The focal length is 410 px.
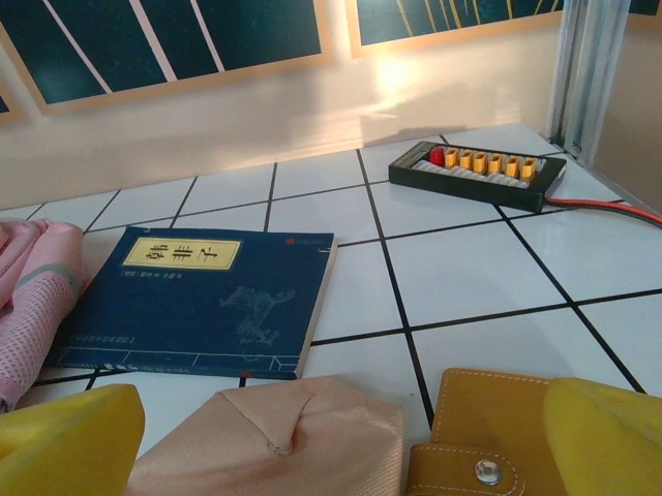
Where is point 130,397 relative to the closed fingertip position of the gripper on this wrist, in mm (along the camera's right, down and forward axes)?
(-46, -2, -3)

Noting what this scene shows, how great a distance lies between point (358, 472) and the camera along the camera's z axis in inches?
6.56

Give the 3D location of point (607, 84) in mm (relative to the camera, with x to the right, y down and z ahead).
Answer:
(285, -173, 416)

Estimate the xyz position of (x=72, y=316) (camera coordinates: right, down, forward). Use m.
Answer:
(-0.182, 0.045, 0.286)

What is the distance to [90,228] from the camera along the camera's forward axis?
0.430m

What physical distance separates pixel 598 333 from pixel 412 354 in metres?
0.103

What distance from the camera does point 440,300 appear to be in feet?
0.866

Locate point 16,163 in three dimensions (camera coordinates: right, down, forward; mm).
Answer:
(-374, -105, 481)

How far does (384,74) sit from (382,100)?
0.028 meters

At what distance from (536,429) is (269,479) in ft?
0.373

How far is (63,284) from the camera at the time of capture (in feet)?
0.898

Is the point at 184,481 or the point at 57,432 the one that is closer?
the point at 57,432

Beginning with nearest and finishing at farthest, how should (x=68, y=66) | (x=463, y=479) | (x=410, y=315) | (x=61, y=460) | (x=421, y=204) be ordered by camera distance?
(x=61, y=460)
(x=463, y=479)
(x=410, y=315)
(x=421, y=204)
(x=68, y=66)

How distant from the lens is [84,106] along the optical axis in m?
0.449

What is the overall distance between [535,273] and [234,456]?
21.5cm

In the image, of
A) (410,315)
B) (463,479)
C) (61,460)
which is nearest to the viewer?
(61,460)

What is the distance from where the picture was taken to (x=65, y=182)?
49.7cm

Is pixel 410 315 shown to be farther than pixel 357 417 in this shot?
Yes

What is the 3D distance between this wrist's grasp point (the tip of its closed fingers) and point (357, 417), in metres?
0.098

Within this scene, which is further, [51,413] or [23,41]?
[23,41]

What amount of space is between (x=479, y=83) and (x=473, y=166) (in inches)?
5.70

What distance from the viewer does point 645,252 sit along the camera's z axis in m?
0.269

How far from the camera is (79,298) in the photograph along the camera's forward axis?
299mm

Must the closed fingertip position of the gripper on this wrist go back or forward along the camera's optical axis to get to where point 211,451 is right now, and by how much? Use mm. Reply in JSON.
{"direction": "forward", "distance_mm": 81}

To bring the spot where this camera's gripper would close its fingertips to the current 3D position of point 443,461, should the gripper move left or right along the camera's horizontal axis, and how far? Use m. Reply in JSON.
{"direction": "right", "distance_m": 0.045}

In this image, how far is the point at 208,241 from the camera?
0.333 meters

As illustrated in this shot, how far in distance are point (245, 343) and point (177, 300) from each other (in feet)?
0.234
